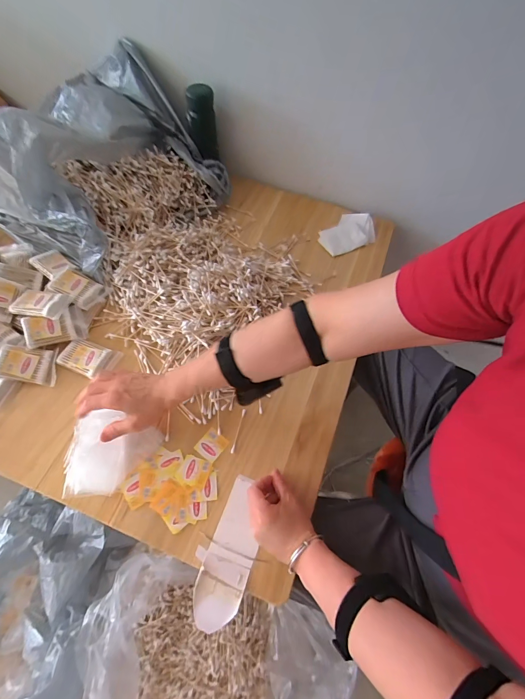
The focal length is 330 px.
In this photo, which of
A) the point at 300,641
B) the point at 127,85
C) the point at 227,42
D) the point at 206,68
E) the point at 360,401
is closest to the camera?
the point at 227,42

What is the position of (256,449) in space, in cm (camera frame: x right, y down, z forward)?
(-0.9, 15.3, 49.9)

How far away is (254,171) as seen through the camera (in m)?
0.679

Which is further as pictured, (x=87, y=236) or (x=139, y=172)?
(x=139, y=172)

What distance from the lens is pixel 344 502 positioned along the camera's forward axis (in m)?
0.506

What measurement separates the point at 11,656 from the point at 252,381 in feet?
2.804

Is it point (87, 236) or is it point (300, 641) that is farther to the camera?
point (300, 641)

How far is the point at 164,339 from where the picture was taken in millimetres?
530

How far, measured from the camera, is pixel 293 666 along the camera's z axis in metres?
0.645

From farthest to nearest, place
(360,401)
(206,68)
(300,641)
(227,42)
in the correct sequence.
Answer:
(360,401)
(300,641)
(206,68)
(227,42)

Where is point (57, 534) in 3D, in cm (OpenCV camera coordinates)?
(-44.3, 40.1, 70.3)

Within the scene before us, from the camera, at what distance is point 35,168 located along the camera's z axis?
51.6cm

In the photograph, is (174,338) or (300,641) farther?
(300,641)

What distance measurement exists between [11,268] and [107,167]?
0.248 meters

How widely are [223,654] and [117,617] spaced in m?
0.229

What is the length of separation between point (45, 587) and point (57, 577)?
2.7cm

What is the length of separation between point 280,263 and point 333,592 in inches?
19.65

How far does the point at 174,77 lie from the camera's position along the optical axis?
22.27 inches

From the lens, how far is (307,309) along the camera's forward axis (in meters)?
0.365

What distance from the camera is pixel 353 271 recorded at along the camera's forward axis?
2.550 feet

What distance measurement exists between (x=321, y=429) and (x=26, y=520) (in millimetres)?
740

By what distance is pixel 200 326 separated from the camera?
0.534m

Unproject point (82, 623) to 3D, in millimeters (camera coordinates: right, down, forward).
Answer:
(-341, 520, 617)
